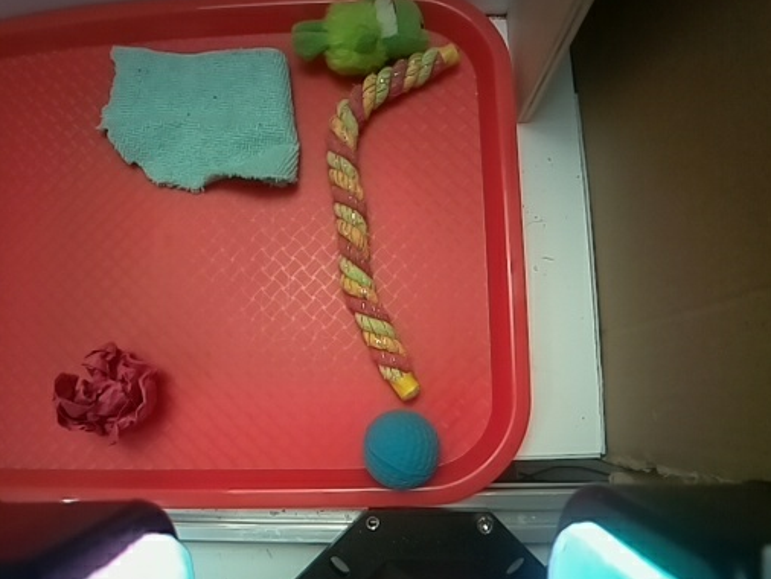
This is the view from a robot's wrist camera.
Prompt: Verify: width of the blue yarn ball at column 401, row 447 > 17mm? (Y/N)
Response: Y

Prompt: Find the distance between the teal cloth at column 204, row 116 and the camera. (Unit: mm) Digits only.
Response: 294

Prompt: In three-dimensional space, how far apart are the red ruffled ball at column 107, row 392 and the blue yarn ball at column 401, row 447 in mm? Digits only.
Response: 157

